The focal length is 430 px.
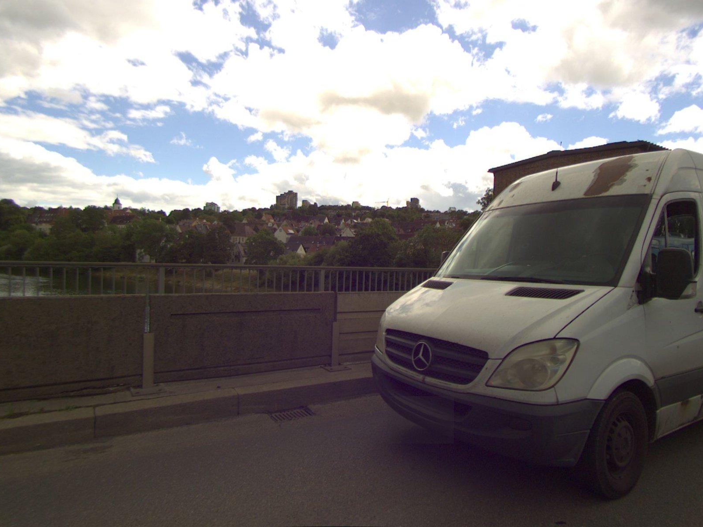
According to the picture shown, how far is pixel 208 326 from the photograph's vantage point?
14.6ft

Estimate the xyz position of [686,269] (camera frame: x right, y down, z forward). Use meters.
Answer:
(2.58, 0.05, 3.42)

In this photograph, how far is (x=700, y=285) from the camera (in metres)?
3.36

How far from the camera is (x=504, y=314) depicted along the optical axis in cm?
349

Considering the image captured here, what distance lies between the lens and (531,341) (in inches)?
128

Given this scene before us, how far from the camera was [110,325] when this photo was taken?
13.0 ft

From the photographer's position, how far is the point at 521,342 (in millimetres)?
3314

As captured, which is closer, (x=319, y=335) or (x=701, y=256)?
(x=701, y=256)

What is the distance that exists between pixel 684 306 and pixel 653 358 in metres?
0.65

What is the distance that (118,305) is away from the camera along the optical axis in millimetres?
3996

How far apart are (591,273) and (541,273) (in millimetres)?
420

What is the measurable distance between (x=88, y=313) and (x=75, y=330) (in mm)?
171

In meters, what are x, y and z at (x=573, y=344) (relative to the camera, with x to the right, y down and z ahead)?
(1.56, 0.55, 3.10)

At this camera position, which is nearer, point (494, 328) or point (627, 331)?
point (627, 331)

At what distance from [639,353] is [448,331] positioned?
4.63 feet

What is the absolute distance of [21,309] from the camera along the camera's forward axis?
11.8ft

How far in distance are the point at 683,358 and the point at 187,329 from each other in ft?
14.2

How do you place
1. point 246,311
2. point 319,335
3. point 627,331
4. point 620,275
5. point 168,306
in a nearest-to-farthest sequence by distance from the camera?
point 627,331 < point 620,275 < point 168,306 < point 246,311 < point 319,335

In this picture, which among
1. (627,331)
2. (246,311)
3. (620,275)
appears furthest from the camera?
(246,311)

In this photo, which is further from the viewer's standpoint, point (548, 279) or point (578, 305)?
point (548, 279)

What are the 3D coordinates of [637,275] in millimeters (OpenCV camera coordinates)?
(2135, 85, 3310)

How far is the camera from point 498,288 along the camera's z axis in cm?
396

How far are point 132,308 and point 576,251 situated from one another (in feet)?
16.1
